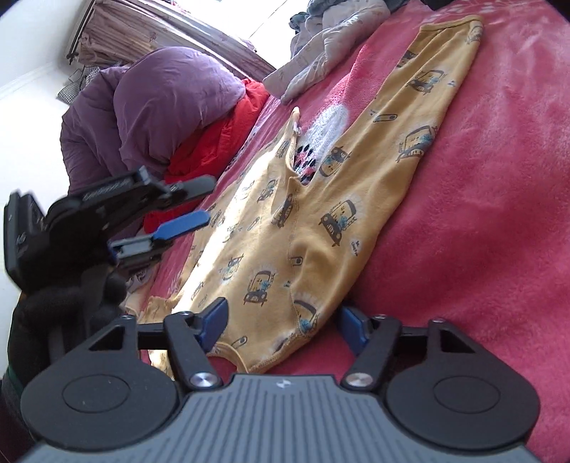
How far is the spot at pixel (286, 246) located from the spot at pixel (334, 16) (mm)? approx 484 mm
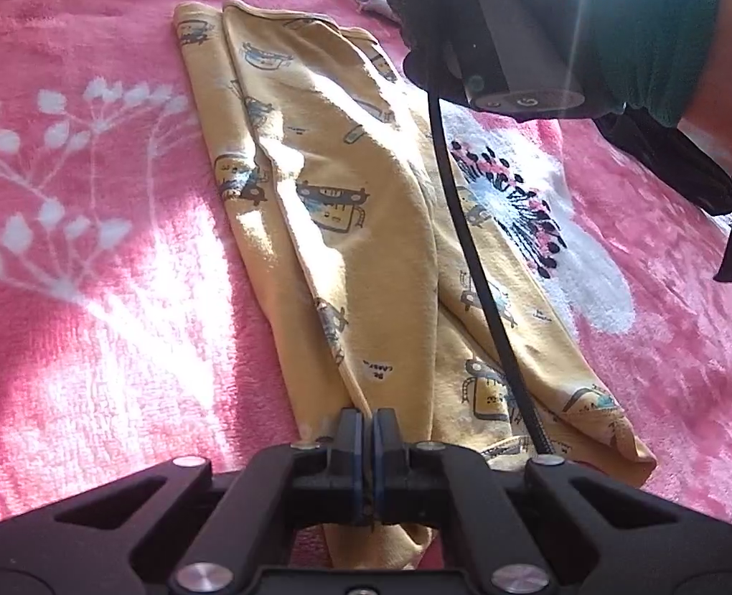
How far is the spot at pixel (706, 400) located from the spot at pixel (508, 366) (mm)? approx 195 mm
